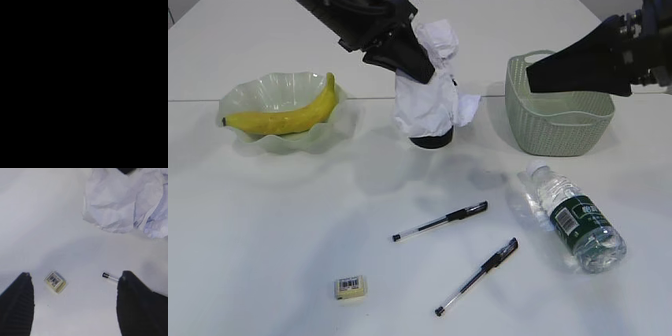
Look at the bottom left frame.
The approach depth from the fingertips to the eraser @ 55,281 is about ten inches.
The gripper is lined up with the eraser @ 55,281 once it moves one inch to the left and eight inches down.
